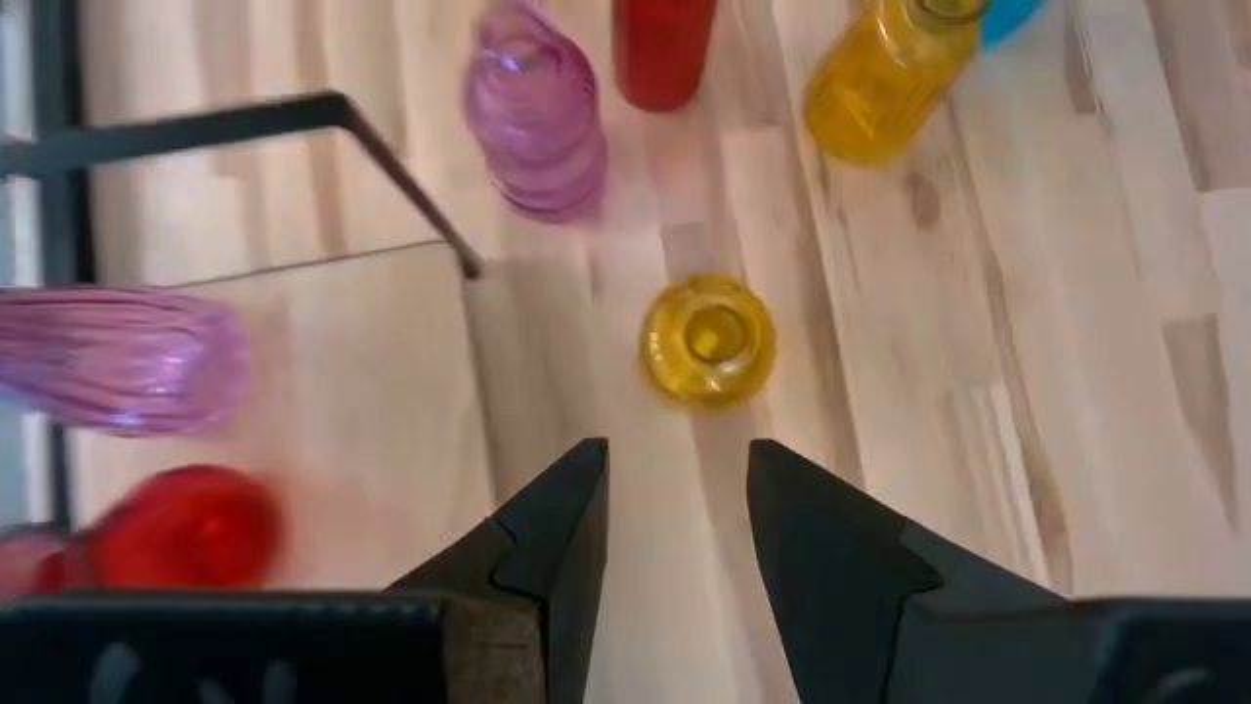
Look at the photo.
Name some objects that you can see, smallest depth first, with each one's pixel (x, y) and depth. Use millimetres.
1. black metal frame: [61, 155], 177 mm
2. purple glass bottle: [112, 360], 244 mm
3. red bottle: [188, 527], 250 mm
4. purple glass bottle: [530, 92], 255 mm
5. yellow glass bottle: [708, 343], 257 mm
6. wooden board: [362, 411], 303 mm
7. yellow glass bottle: [874, 90], 303 mm
8. red bottle: [659, 45], 304 mm
9. wooden board: [1023, 333], 351 mm

